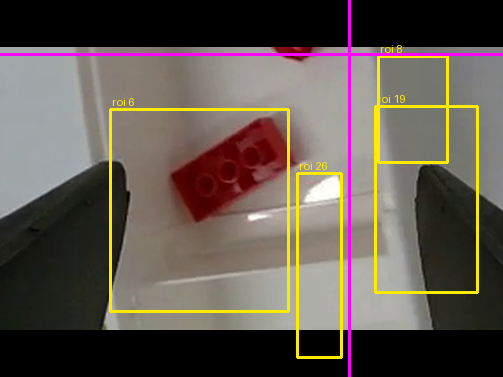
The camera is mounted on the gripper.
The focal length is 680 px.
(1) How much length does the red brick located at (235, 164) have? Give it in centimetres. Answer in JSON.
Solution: {"result_cm": 6.9}
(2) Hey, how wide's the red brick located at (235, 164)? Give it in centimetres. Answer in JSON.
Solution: {"result_cm": 3.1}
